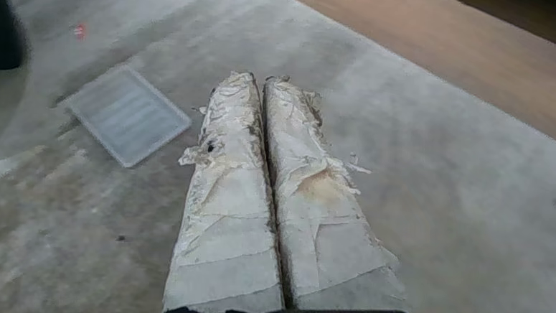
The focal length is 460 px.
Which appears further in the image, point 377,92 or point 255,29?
point 255,29

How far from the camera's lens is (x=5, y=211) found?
880 mm

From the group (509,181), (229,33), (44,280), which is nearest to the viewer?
(44,280)

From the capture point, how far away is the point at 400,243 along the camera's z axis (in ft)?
2.93

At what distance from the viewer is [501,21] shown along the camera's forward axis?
4.235ft

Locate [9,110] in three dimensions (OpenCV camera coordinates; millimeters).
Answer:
(-647, -109, 1031)

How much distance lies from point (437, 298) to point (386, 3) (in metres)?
0.84

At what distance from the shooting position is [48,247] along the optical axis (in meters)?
0.84

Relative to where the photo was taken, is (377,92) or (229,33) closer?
(377,92)

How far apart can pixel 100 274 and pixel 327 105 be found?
1.965 feet

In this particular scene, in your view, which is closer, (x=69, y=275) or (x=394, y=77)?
(x=69, y=275)

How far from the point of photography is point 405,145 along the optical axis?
102.4 cm

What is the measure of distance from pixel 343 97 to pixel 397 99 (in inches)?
4.91

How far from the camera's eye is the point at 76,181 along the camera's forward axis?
931 mm

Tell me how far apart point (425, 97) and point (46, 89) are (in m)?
0.92

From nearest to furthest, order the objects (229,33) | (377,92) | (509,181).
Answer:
1. (509,181)
2. (377,92)
3. (229,33)

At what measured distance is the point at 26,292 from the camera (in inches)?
31.24

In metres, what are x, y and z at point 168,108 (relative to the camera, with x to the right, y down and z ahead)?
(-0.257, -0.111, 1.049)

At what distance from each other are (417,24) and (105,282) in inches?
39.98

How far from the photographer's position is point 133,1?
1296mm

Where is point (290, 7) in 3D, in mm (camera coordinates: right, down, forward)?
(34, -424, 1296)

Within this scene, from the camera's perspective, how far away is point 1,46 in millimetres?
1043

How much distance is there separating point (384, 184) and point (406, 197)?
0.157ft
